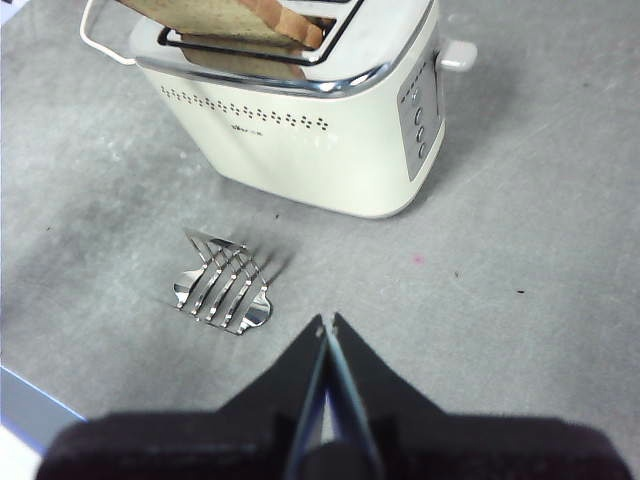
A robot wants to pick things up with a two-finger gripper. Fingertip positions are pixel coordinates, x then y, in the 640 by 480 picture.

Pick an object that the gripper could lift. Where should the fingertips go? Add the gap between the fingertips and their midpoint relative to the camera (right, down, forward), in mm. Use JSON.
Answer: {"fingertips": [[215, 263], [231, 237]], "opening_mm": 31, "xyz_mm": [-104, 12, 449]}

